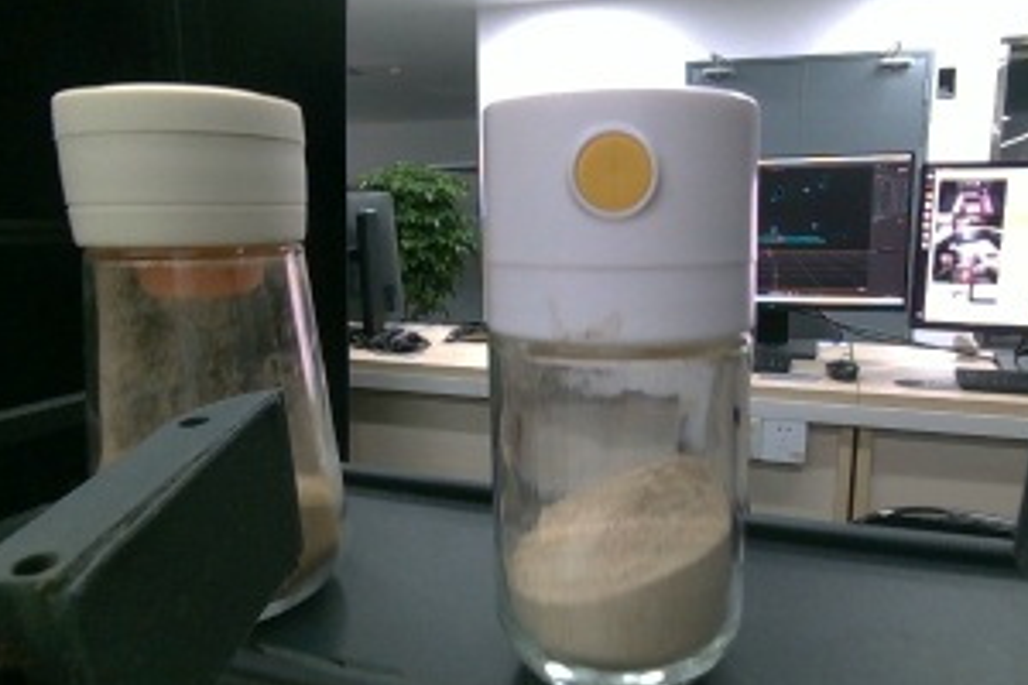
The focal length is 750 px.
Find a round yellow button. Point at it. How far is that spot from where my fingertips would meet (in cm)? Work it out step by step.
Where the fingertips would meet: pixel (648, 409), depth ~ 11.2 cm
Round yellow button: pixel (618, 162), depth ~ 15.0 cm
Ahead = object depth - fingertip depth = 15.0 - 11.2 = 3.8 cm
Right of the fingertips ~ -0.3 cm
Down from the fingertips ~ -4.8 cm
Distance = sqrt(ahead**2 + right**2 + down**2) = sqrt(3.8**2 + (-0.3)**2 + (-4.8)**2) = 6.1 cm
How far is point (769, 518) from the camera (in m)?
0.266
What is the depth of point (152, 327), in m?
0.191
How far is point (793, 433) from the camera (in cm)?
147.5
